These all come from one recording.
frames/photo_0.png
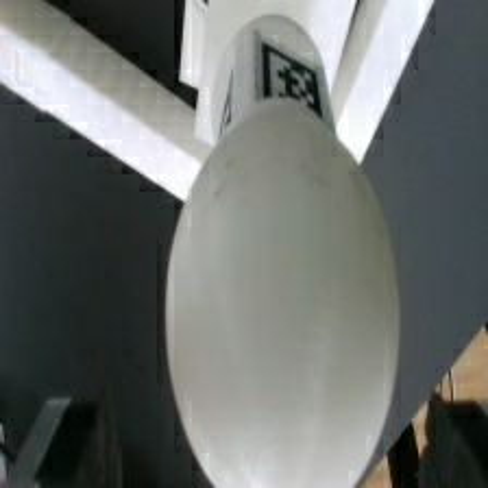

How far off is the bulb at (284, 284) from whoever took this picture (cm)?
6.8 centimeters
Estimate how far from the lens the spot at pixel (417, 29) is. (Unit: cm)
17.0 centimeters
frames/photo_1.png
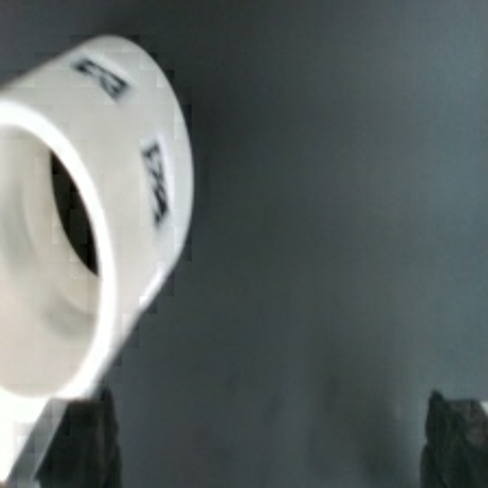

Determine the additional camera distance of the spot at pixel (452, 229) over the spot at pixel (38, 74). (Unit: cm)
8.6 centimeters
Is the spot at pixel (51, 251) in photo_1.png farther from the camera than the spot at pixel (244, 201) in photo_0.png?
yes
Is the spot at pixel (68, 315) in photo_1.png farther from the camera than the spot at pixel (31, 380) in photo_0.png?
no
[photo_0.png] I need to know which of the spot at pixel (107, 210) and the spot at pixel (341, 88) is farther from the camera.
the spot at pixel (107, 210)
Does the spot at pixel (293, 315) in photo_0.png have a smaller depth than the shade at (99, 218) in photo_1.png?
yes
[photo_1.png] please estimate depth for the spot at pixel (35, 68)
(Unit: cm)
19.9 centimeters
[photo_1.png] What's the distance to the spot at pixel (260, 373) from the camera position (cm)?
23.2 centimeters
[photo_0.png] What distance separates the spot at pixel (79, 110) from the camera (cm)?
19.5 centimeters
